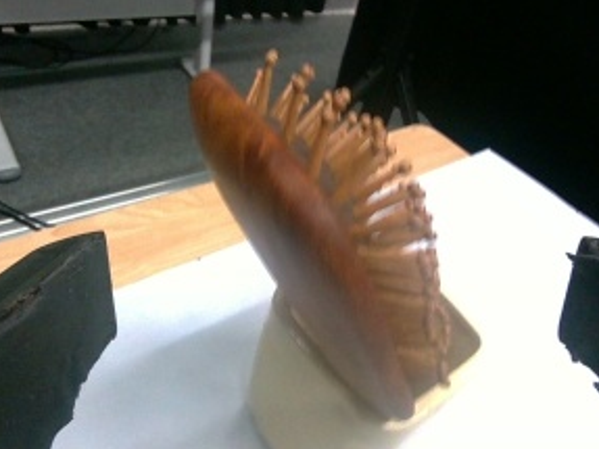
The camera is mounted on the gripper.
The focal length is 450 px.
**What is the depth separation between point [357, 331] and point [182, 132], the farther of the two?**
141 centimeters

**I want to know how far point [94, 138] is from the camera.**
141 centimeters

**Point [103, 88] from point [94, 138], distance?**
30 centimeters

